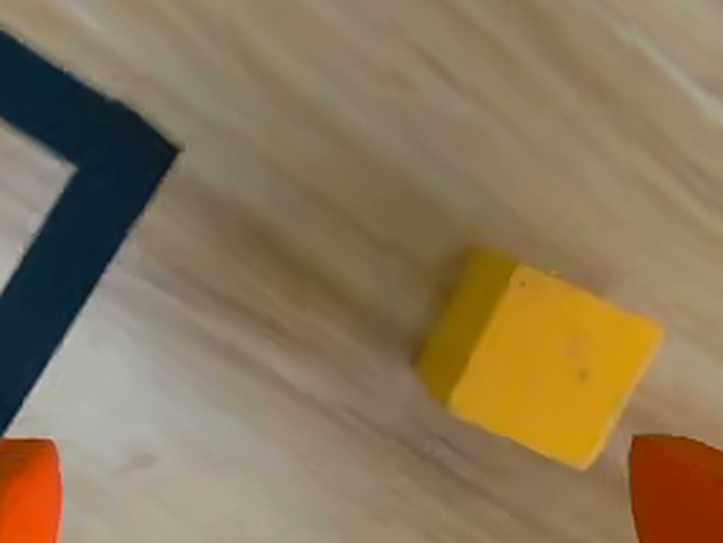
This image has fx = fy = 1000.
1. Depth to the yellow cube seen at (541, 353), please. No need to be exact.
Roughly 237 mm.
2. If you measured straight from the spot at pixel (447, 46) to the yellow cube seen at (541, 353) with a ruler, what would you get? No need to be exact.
That's roughly 82 mm.
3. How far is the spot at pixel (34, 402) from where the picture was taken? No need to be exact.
The camera is 262 mm from the spot at pixel (34, 402).
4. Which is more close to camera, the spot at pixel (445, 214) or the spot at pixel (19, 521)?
The spot at pixel (19, 521) is closest.
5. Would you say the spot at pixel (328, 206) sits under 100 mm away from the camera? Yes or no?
No.
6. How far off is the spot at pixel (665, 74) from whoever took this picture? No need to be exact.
Estimated at 270 mm.
